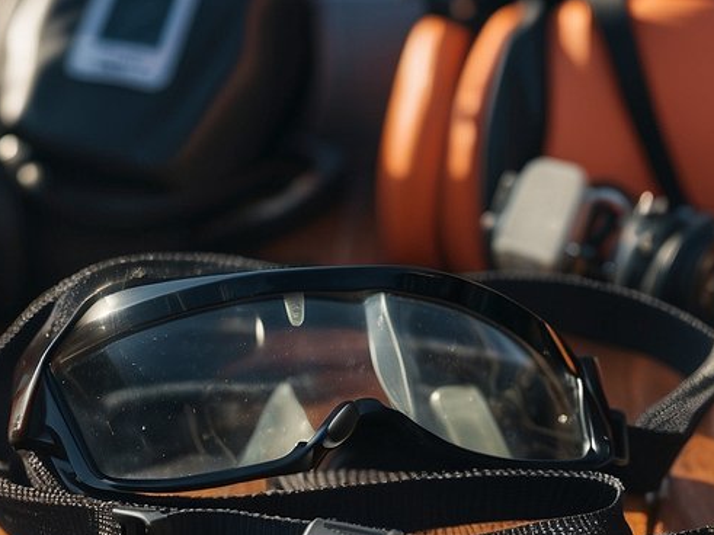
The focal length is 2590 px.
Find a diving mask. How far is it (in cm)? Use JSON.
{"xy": [300, 384], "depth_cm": 77.7}
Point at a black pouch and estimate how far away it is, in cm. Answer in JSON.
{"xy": [106, 96], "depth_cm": 105.5}
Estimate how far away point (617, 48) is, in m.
1.03
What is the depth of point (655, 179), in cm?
102.3
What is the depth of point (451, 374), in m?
0.79
